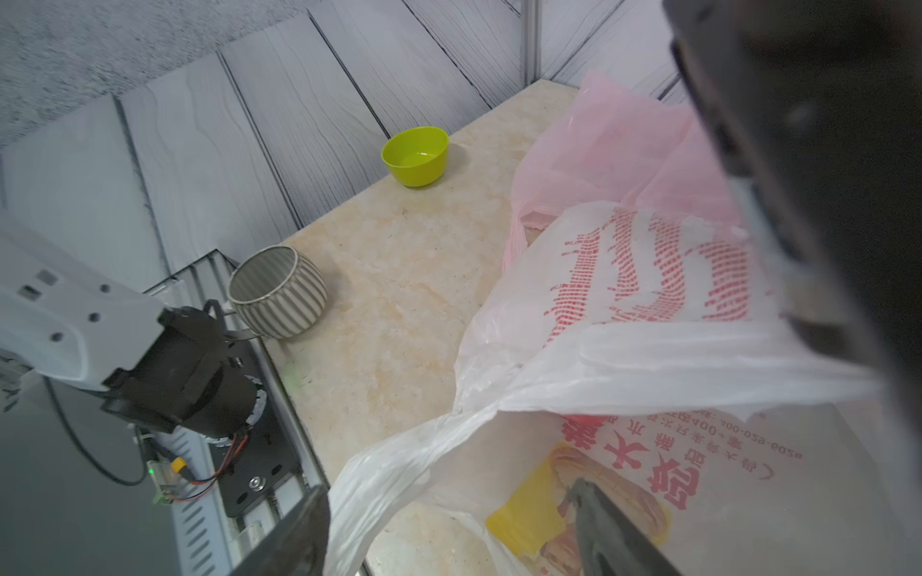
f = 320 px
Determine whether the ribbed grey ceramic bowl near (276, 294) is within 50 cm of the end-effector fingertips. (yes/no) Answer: Yes
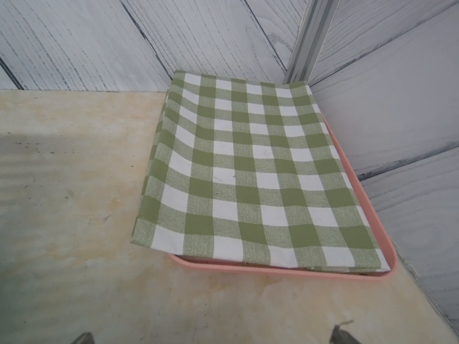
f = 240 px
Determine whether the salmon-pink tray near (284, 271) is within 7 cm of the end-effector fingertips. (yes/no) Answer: No
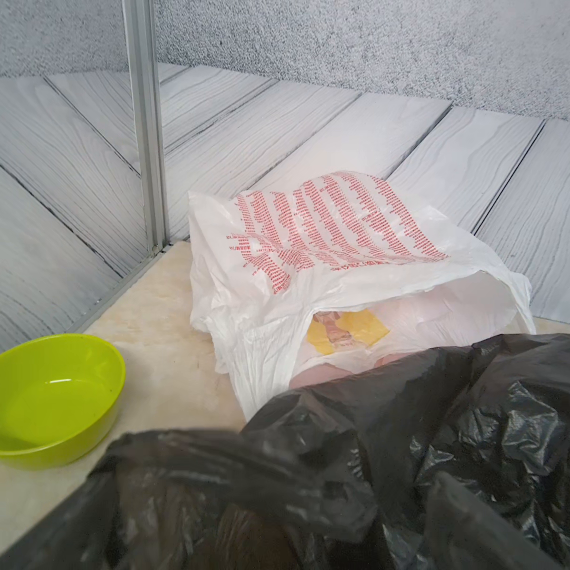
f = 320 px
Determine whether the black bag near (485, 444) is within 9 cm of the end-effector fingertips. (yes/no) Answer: No
